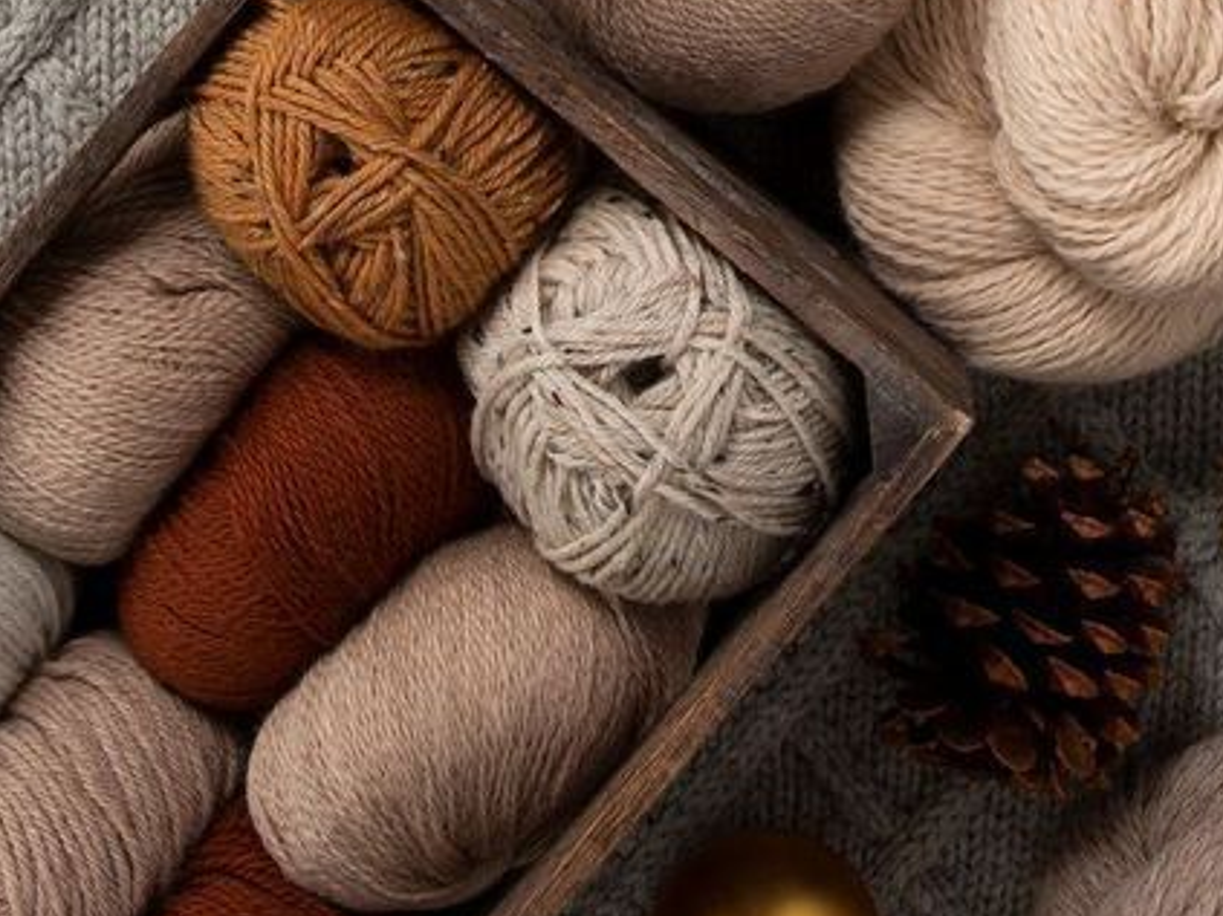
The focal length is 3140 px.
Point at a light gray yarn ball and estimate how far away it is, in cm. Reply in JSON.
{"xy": [654, 408], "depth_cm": 71.5}
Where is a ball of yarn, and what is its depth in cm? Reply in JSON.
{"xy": [1117, 88], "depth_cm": 70.6}
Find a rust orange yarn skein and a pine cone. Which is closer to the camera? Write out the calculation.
Rust orange yarn skein: at (374, 163), depth ≈ 70.4 cm
Pine cone: at (1036, 628), depth ≈ 78.0 cm
Compare the depths: 70.4 < 78.0
Closer to the camera: rust orange yarn skein
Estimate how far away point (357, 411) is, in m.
0.737
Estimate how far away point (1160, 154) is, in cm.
70.9
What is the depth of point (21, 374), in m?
0.742
